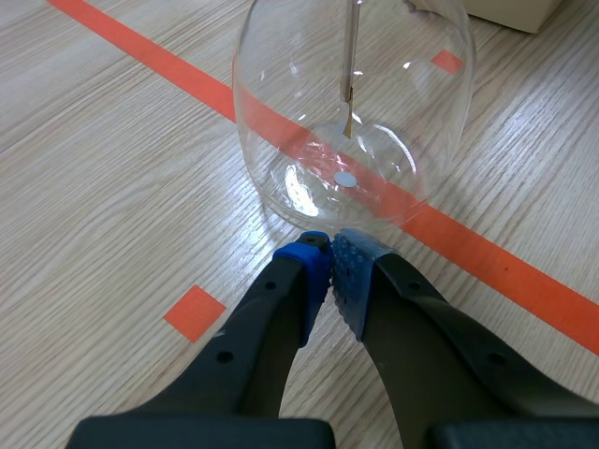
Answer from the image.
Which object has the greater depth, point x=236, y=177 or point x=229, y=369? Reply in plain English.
That's point x=236, y=177.

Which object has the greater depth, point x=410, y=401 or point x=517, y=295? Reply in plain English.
That's point x=517, y=295.

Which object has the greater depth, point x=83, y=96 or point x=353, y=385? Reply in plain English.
That's point x=83, y=96.

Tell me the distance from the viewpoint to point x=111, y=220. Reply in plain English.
190 millimetres from the camera.

